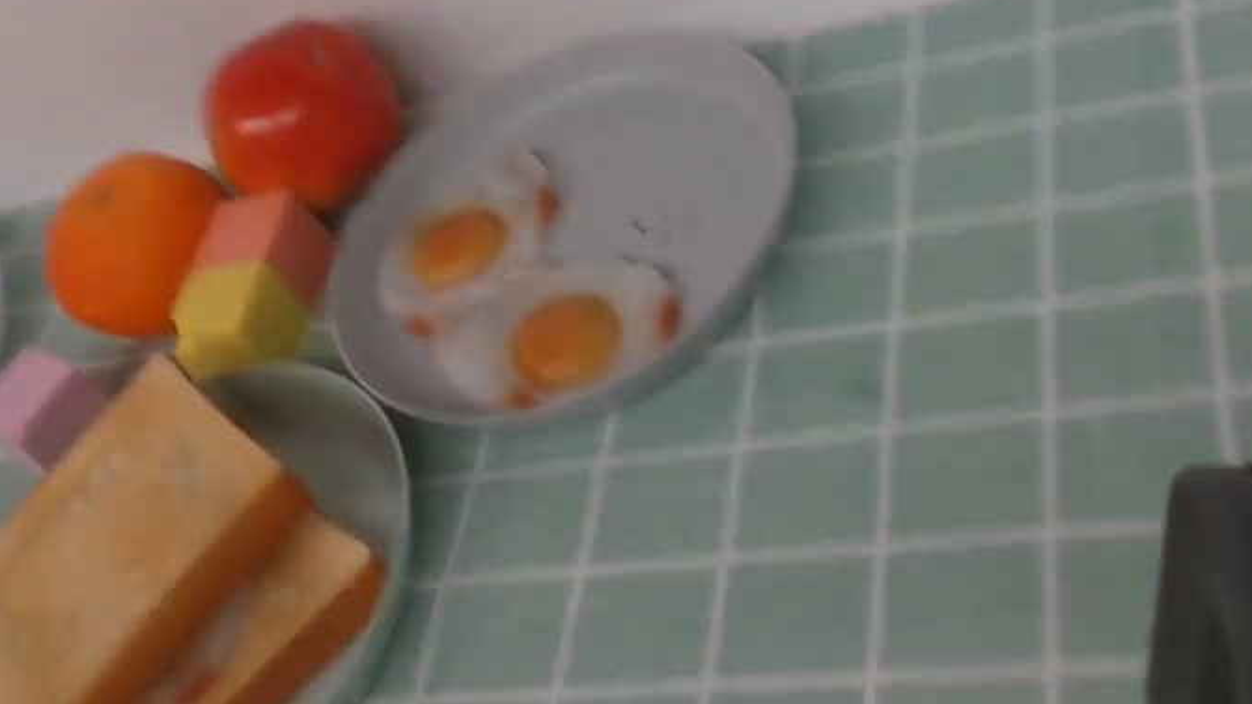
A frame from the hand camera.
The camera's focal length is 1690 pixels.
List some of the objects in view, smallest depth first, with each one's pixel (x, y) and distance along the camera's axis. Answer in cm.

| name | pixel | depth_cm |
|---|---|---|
| fried egg | [556, 331] | 58.3 |
| yellow block | [224, 318] | 63.3 |
| gray plate | [674, 152] | 63.7 |
| fried egg | [495, 225] | 64.5 |
| pink block | [277, 230] | 65.7 |
| red apple | [306, 109] | 66.4 |
| orange fruit | [122, 245] | 66.8 |

